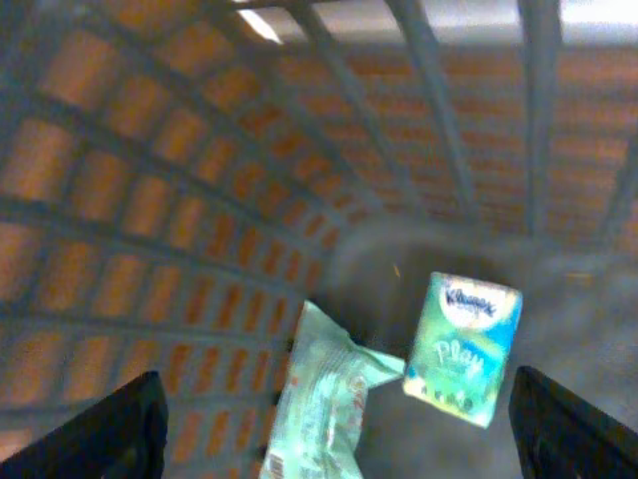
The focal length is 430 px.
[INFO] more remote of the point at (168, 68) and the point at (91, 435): point at (168, 68)
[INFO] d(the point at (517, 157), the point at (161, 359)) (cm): 18.5
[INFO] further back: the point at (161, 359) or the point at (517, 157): point at (161, 359)
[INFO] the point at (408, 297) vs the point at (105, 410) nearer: point at (105, 410)
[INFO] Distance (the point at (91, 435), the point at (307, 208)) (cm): 20.4
